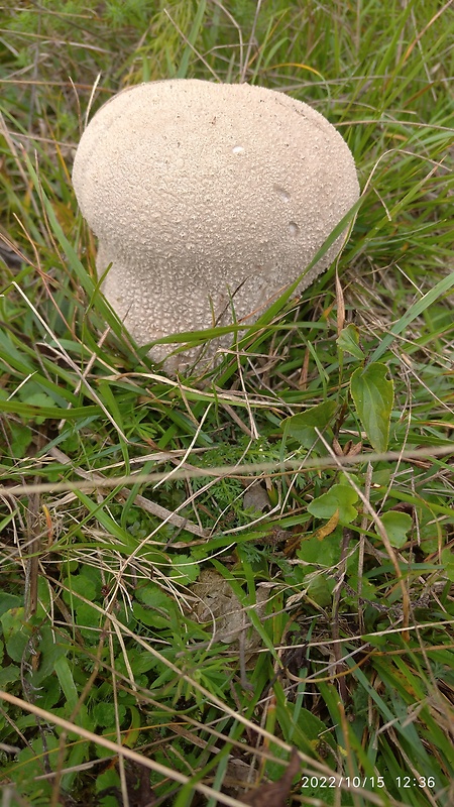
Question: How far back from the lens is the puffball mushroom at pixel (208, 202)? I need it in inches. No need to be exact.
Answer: 10 inches

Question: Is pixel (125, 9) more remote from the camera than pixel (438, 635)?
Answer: yes

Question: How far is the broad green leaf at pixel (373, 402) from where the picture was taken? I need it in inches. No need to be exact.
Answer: 10 inches

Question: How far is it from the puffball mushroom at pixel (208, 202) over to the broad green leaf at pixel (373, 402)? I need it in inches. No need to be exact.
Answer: 4 inches

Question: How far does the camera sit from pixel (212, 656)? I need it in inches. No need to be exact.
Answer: 10 inches

